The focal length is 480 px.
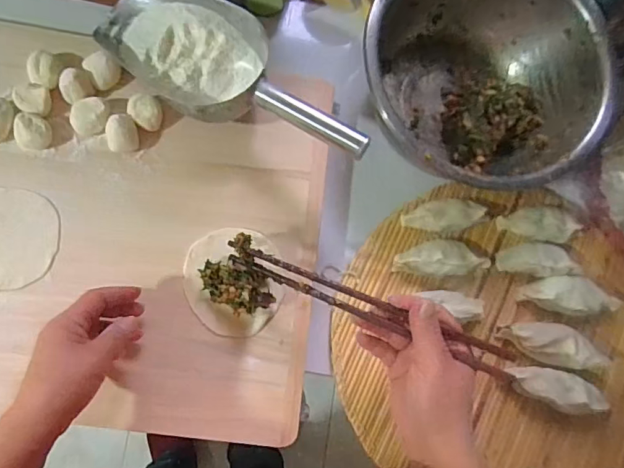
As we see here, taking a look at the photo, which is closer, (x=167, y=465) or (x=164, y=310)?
(x=164, y=310)

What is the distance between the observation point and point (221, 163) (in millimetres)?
474

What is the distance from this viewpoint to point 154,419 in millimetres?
407

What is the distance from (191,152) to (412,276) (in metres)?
0.253

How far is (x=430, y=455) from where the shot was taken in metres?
0.367

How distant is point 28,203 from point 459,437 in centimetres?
41.2

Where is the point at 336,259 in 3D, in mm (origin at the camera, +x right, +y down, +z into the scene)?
(22, 27, 504)

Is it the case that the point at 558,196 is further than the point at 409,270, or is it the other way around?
the point at 558,196

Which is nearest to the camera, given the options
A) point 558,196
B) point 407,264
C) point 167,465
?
point 407,264

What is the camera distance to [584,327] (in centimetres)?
54.1

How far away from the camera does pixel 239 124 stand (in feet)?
1.571

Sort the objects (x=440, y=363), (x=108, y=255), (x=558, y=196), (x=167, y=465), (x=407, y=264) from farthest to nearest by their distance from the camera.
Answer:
1. (x=167, y=465)
2. (x=558, y=196)
3. (x=407, y=264)
4. (x=108, y=255)
5. (x=440, y=363)

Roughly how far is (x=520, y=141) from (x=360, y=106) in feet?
0.561

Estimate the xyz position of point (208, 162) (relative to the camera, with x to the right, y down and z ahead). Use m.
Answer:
(-0.104, -0.069, 0.471)

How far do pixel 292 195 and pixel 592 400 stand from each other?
0.354 metres

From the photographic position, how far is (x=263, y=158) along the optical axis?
0.483 m

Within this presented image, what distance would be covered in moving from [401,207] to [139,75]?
0.289m

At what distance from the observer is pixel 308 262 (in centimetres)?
46.7

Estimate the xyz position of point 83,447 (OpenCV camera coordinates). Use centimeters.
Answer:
(-53.4, 50.0, 102.5)

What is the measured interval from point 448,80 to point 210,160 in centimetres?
28.3

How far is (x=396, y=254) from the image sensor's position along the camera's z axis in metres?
0.507

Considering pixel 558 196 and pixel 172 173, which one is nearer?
pixel 172 173

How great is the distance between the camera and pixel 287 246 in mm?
467
